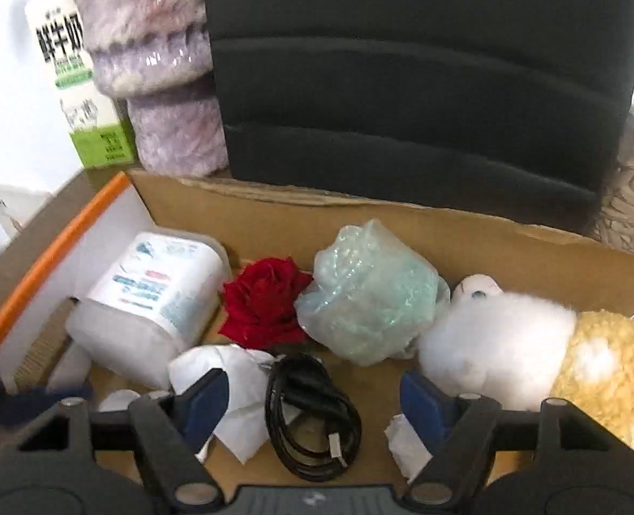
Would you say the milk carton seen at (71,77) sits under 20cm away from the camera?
no
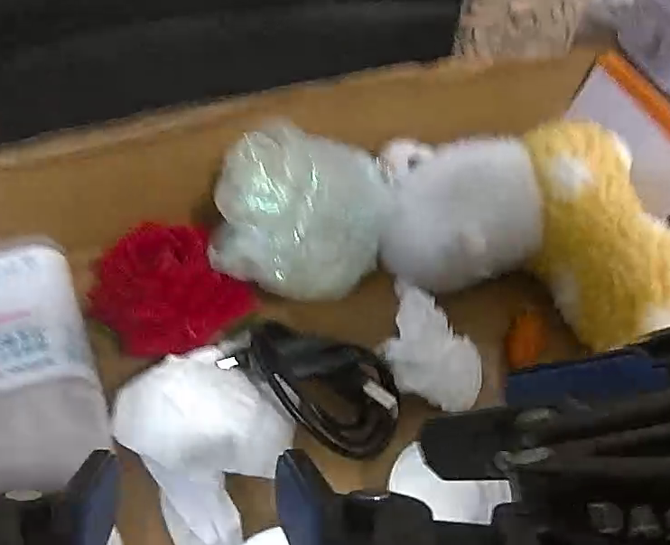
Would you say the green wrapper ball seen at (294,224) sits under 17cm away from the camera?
no
